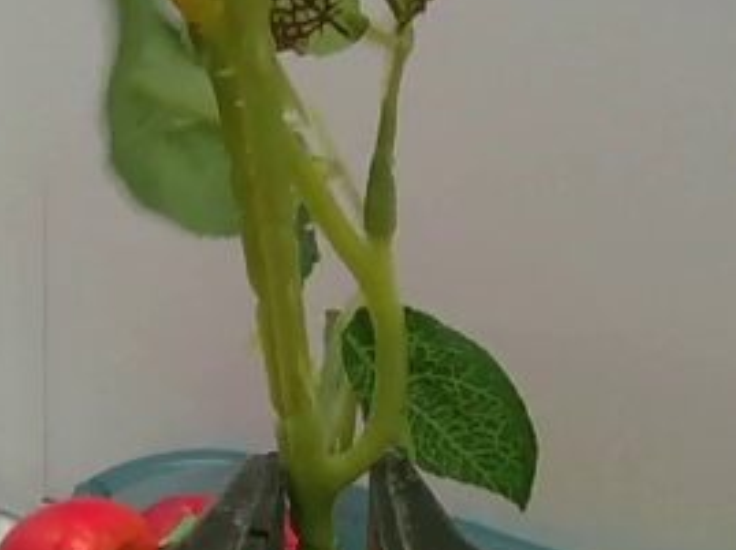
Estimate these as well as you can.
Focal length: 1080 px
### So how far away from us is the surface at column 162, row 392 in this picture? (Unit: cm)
62.8 centimetres.

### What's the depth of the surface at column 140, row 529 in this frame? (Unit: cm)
Roughly 49.8 centimetres from the viewpoint.

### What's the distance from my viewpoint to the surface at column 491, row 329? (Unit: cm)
Roughly 53.1 centimetres.

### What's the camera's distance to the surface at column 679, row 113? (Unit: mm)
Looks like 466 millimetres.

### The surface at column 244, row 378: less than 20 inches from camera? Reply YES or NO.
NO.

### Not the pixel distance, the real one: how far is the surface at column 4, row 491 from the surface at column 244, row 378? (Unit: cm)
I'd say 22.3 centimetres.

